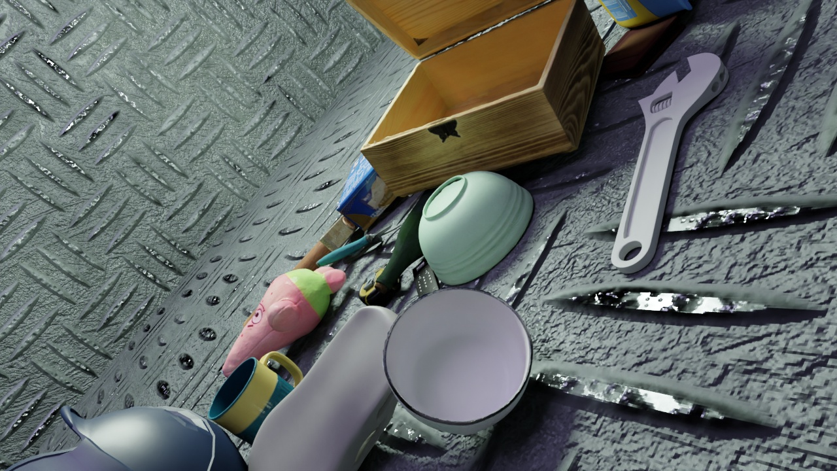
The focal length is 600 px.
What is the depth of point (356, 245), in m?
0.981
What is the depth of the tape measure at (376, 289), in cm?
82.3
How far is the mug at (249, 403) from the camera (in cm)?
72.1
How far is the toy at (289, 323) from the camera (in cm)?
93.7
